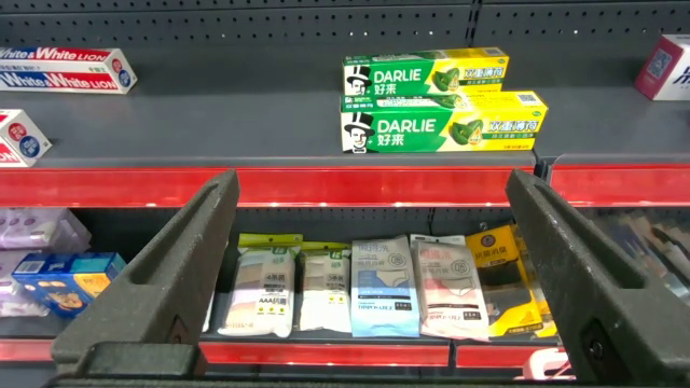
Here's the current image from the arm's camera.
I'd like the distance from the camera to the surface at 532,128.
about 0.324m
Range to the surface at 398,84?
about 0.394m
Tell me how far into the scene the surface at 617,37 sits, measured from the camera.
about 0.530m
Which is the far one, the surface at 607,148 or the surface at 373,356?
the surface at 373,356
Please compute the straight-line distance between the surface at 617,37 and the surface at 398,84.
about 0.393m
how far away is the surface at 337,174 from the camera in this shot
about 0.325m
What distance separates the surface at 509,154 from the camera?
about 0.332m
